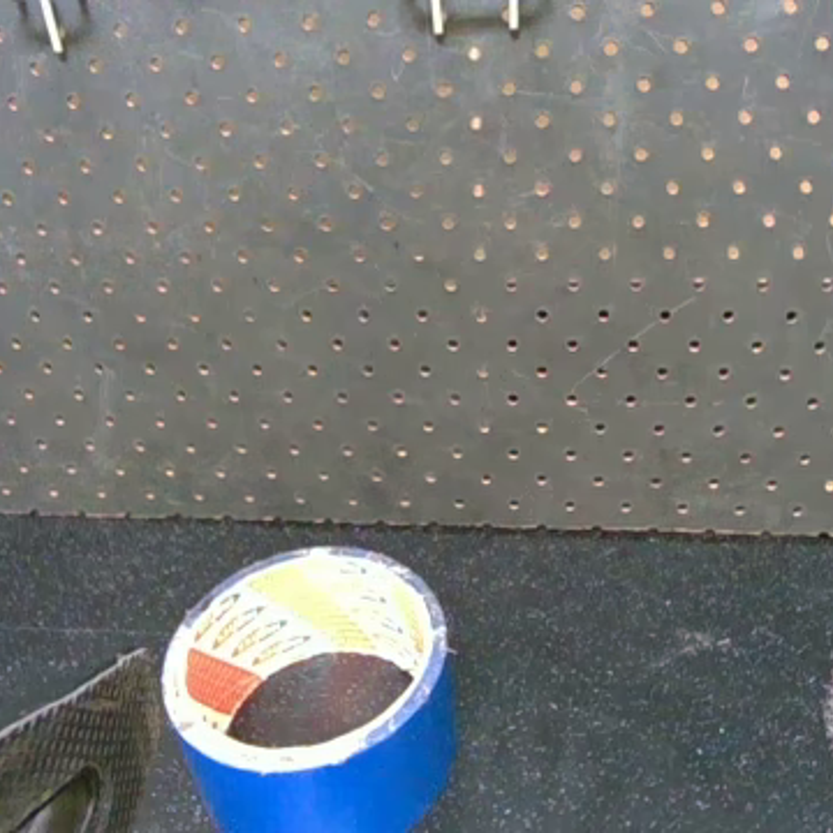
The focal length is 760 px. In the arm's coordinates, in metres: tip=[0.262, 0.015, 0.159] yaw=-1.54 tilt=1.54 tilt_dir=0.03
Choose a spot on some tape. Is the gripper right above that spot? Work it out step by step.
Tape: at (313, 693)
Going straight down, the gripper lands: below the picture
Offset right in the picture ~ -0.073 m
Offset up in the picture ~ 0.121 m
Picture right, in the arm's axes = (cos(yaw), sin(yaw)) = (cos(-1.54), sin(-1.54)) = (0.031, -1.000)
Picture up, in the arm's axes = (-sin(yaw), cos(yaw)) = (1.000, 0.031)
Move = offset right * picture right + offset up * picture up = -0.073 * (0.031, -1.000) + 0.121 * (1.000, 0.031) = (0.119, 0.077) m
New position = tip + move = (0.262, 0.015) + (0.119, 0.077) = (0.381, 0.092) m
Distance to move = sqrt(0.119**2 + 0.077**2) = 0.142 m
Lined up (within 0.02 m)? 0.142 >= 0.02, so no
